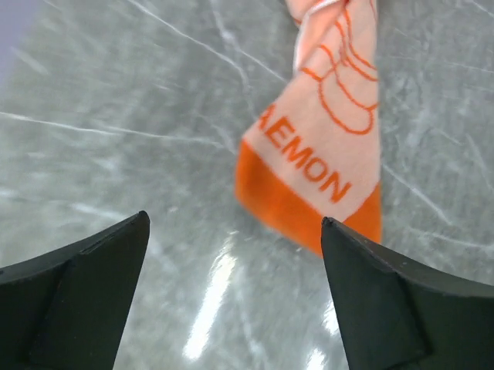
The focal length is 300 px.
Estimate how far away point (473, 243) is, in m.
0.335
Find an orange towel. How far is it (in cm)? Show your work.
Location: (307, 167)
Edge pixels: (249, 129), (378, 126)
Size in the image = sqrt((378 - 249)^2 + (129 - 126)^2) = 129 px
Physical size ≈ 14.4 cm
Distance from the camera = focal length * physical size / size in the image = 300 * 14.4 / 129 = 33.5 cm
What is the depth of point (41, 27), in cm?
40.8
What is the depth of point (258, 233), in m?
0.355
